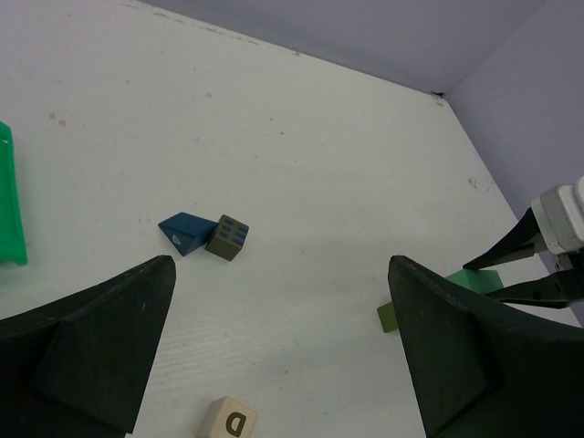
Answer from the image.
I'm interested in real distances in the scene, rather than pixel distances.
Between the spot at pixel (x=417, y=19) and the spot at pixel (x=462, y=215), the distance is 0.386 metres.
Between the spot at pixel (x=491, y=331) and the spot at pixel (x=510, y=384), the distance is 0.010 metres.
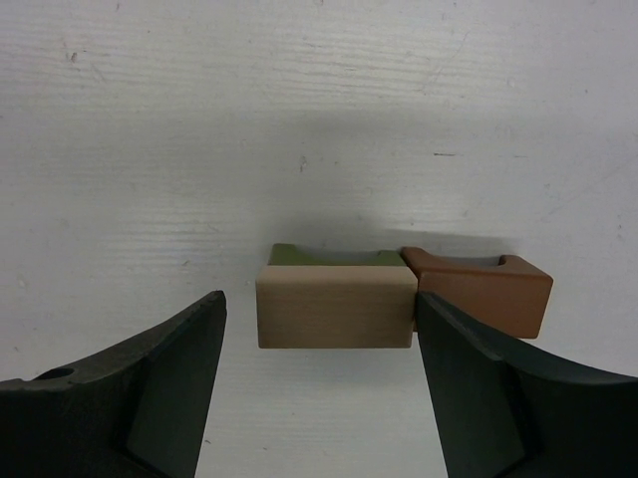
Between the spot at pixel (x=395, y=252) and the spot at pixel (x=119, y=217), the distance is 0.123 metres.
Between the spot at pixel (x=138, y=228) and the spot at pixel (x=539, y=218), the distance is 0.182 metres.
